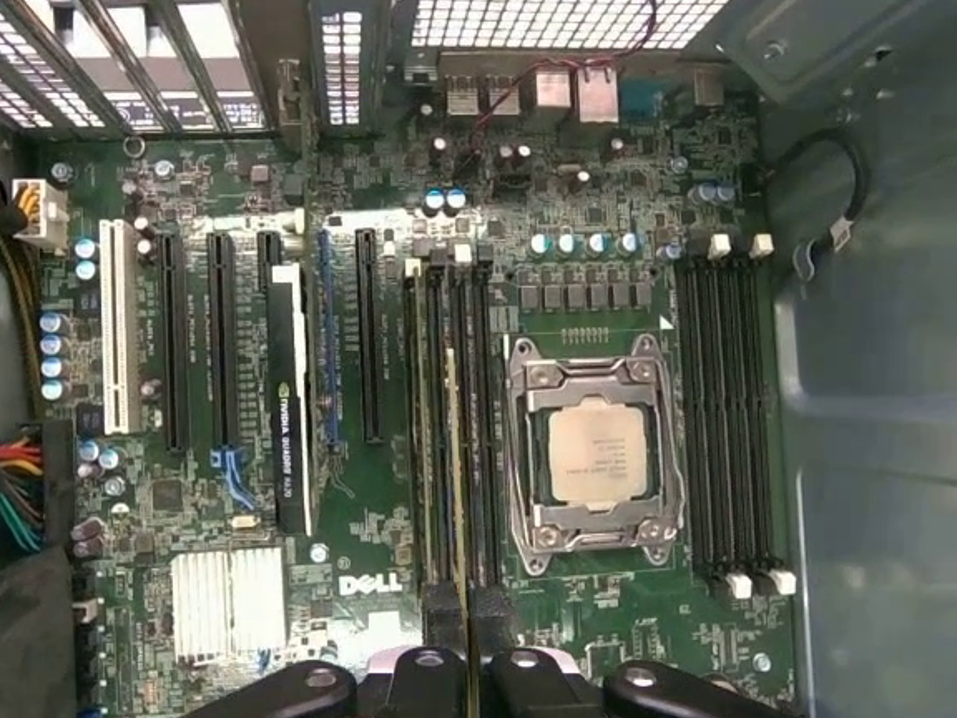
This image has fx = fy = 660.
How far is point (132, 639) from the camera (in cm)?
26.9
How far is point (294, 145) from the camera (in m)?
0.270
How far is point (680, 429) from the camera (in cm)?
29.7
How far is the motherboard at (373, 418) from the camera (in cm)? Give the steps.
Actual span ≈ 30.4 cm
Opposite edges: (80, 440), (774, 390)
Apparent span = √((774 − 80)² + (440 − 390)²) = 696 px
Distance from the camera = focal length × actual span ÷ apparent span = 660 × 30.4 ÷ 696 = 28.8 cm
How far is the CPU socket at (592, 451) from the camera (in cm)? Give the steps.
Actual span ≈ 8.3 cm
Opposite edges: (585, 359), (600, 549)
Apparent span = √((600 − 585)² + (549 − 359)²) = 191 px
Distance from the camera = focal length × actual span ÷ apparent span = 660 × 8.3 ÷ 191 = 28.7 cm
